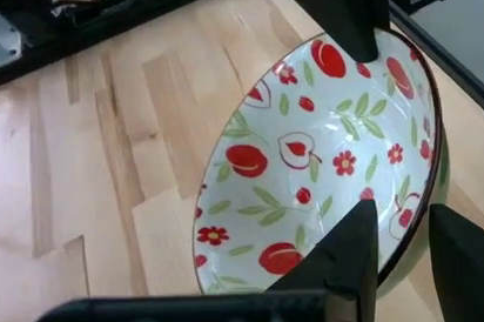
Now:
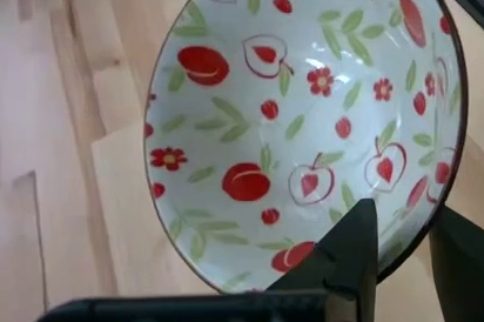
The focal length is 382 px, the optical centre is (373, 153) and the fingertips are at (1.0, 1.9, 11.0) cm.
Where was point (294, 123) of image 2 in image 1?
[324, 205]
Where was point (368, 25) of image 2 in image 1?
[374, 103]
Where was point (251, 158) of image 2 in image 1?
[287, 238]
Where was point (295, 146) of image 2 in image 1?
[325, 223]
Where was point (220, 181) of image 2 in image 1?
[257, 256]
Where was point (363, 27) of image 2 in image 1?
[371, 107]
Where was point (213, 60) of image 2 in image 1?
[254, 156]
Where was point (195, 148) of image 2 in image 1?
[236, 228]
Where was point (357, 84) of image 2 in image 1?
[374, 157]
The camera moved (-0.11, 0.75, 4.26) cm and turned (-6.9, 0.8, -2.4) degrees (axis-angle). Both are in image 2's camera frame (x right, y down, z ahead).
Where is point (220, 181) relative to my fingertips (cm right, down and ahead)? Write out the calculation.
In image 1: (257, 256)
Lens distortion: small
Without the rotation = (257, 256) rotated by (6.9, -0.8, 2.4) degrees = (251, 203)
Disparity in x = 251 − 220 = 31 px
Pixels from centre = 251 − 373 = -122 px
Depth = (focal length × move right − pixels from centre × move ahead) / disparity = (382 × (-0.11) − (-122) × 4.26) / 31 = (-42.02 − (-519.72)) / 31 = 477.7 / 31 = 15.4 cm
Right of the camera = (x − centre x) × depth / focal length = (220 − 373) × 15.4 / 382 = -6.2 cm
Down from the camera = (y − centre y) × depth / focal length = (181 − 153) × 15.4 / 382 = 1.1 cm
From the fingertips = (right, down, depth) − fingertips = (-6.2, 1.1, 15.4) − (1.0, 1.9, 11.0) = (-7.2, -0.8, 4.4) cm
Between the fingers? no
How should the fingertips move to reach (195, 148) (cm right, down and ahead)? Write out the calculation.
In image 1: (236, 228)
Lens distortion: small
Without the rotation = (236, 228) rotated by (6.9, -0.8, 2.4) degrees = (230, 176)
Disparity in x = 230 − 195 = 35 px
Pixels from centre = 230 − 373 = -143 px
Depth = (focal length × move right − pixels from centre × move ahead) / disparity = (382 × (-0.11) − (-143) × 4.26) / 35 = (-42.02 − (-609.18)) / 35 = 567.16 / 35 = 16.2 cm
Right of the camera = (x − centre x) × depth / focal length = (195 − 373) × 16.2 / 382 = -7.5 cm
Down from the camera = (y − centre y) × depth / focal length = (148 − 153) × 16.2 / 382 = -0.2 cm
From the fingertips = (right, down, depth) − fingertips = (-7.5, -0.2, 16.2) − (1.0, 1.9, 11.0) = (-8.5, -2.1, 5.2) cm
Between the fingers? no
